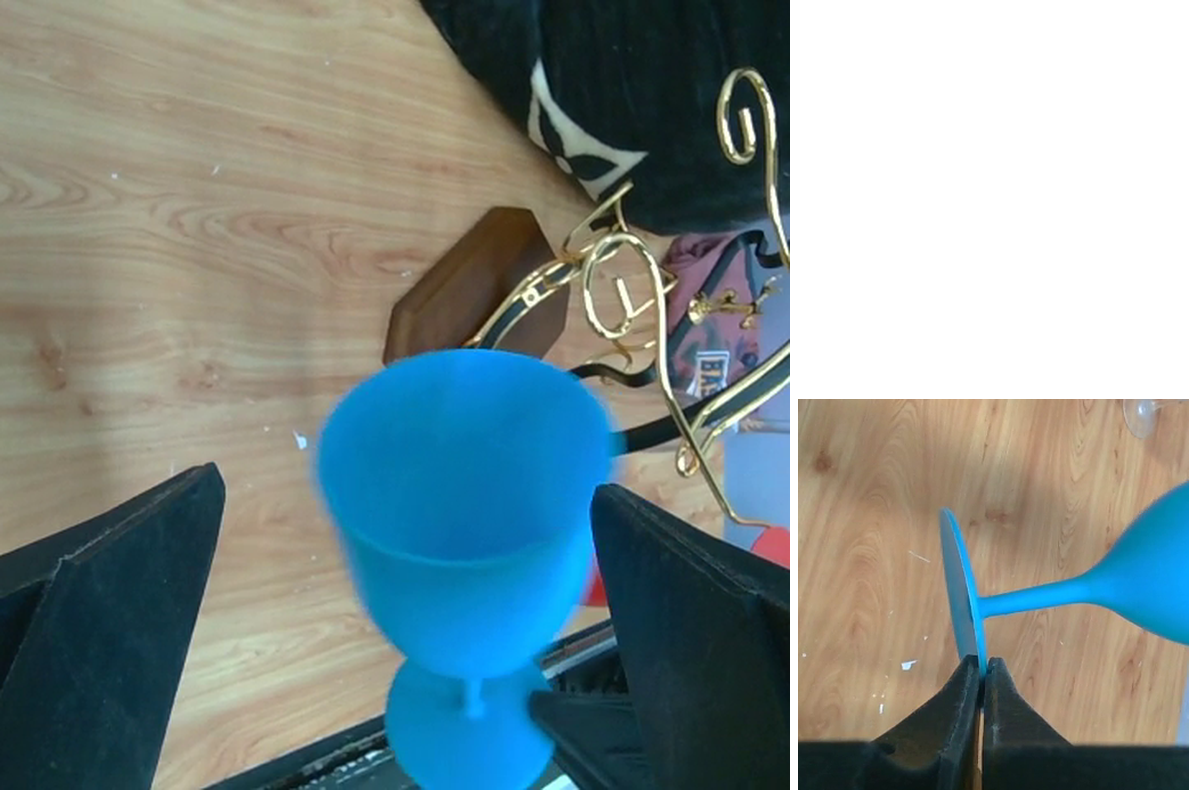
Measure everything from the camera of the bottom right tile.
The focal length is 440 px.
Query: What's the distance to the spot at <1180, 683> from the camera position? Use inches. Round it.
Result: 26 in
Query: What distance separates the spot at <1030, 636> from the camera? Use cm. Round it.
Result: 47 cm
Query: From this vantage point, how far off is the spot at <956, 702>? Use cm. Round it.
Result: 10 cm
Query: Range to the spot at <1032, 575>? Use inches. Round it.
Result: 19 in
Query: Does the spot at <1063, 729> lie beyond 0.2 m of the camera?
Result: yes
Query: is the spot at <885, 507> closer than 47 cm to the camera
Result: yes
